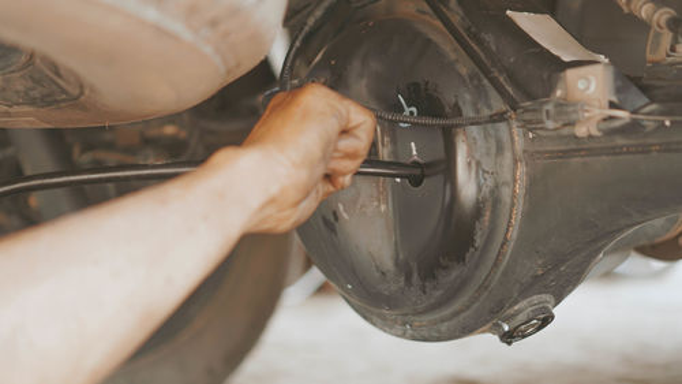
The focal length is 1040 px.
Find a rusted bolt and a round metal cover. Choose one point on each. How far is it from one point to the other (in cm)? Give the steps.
Rusted bolt: pixel (525, 319), depth: about 82.6 cm
Round metal cover: pixel (400, 217), depth: about 84.3 cm
Offset across the image: about 12.7 cm
Depth offset = 84.3 - 82.6 = 1.7 cm
Total distance = sqrt(offset across the image^2 + depth offset^2) = sqrt(12.7^2 + 1.7^2) = 12.8 cm
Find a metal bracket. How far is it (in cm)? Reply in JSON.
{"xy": [588, 93], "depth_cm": 71.0}
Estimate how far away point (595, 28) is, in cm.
99.4
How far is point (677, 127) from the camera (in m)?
0.749
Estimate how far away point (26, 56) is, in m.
0.696
